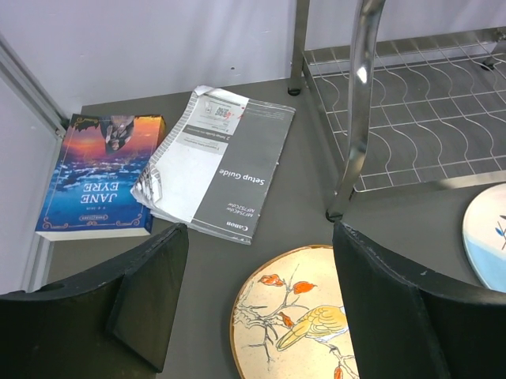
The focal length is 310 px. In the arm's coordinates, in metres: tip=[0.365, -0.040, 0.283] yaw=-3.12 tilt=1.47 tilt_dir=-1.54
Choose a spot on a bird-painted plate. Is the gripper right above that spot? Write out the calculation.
Bird-painted plate: at (288, 325)
Where the gripper would land: (269, 328)
Error right in the picture ≈ 0.023 m
Error up in the picture ≈ 0.004 m
Picture right, in the arm's axes = (cos(yaw), sin(yaw)) = (cos(-3.12), sin(-3.12)) = (-1.000, -0.022)
Picture up, in the arm's axes = (-sin(yaw), cos(yaw)) = (0.022, -1.000)
Move = error right * picture right + error up * picture up = 0.023 * (-1.000, -0.022) + 0.004 * (0.022, -1.000) = (-0.023, -0.005) m
Goal = tip + move = (0.365, -0.040) + (-0.023, -0.005) = (0.342, -0.045) m
Length of the move = sqrt((-0.023)^2 + (-0.005)^2) = 0.024 m
Lined up (within 0.02 m)? 0.024 >= 0.02, so no
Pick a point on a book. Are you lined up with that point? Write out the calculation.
Book: at (90, 203)
Where the gripper would land: (269, 328)
Error right in the picture ≈ -0.251 m
Error up in the picture ≈ 0.158 m
Picture right, in the arm's axes = (cos(yaw), sin(yaw)) = (cos(-3.12), sin(-3.12)) = (-1.000, -0.022)
Picture up, in the arm's axes = (-sin(yaw), cos(yaw)) = (0.022, -1.000)
Move = error right * picture right + error up * picture up = -0.251 * (-1.000, -0.022) + 0.158 * (0.022, -1.000) = (0.254, -0.152) m
Goal = tip + move = (0.365, -0.040) + (0.254, -0.152) = (0.619, -0.192) m
Length of the move = sqrt(0.254^2 + (-0.152)^2) = 0.296 m
Lined up (within 0.02 m)? 0.296 >= 0.02, so no
